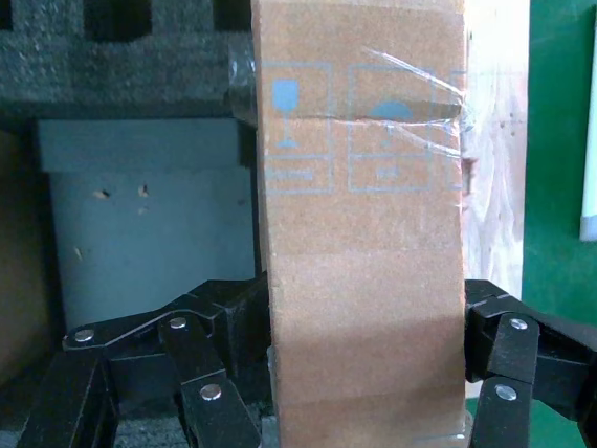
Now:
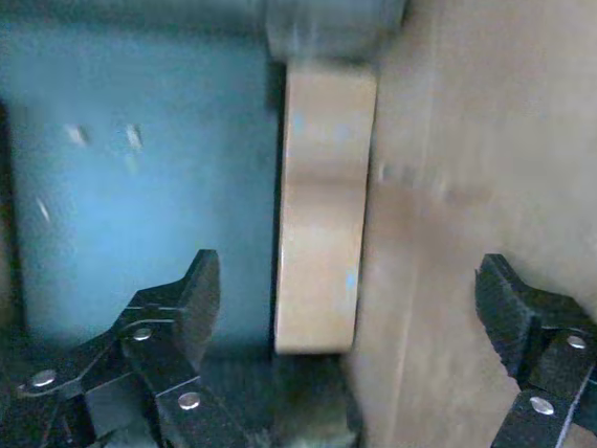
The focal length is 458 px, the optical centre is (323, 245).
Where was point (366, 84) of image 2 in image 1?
[298, 124]
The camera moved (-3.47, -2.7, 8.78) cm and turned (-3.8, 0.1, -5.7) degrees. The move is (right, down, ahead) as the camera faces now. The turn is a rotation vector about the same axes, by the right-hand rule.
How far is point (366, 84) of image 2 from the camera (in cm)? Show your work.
Same point in image 1: (298, 124)
Lens distortion: small
Corrected for the turn = (298, 124) rotated by (3.8, -0.1, 5.7) degrees = (311, 89)
Disparity in x = 311 - 366 = -55 px
Pixels from centre = 311 - 323 = -12 px
Depth = (focal length * move right - pixels from centre * move ahead) / disparity = (458 * (-3.47) - (-12) * 8.78) / (-55) = (-1589.26 - (-105.36)) / (-55) = -1483.9 / (-55) = 27.0 cm
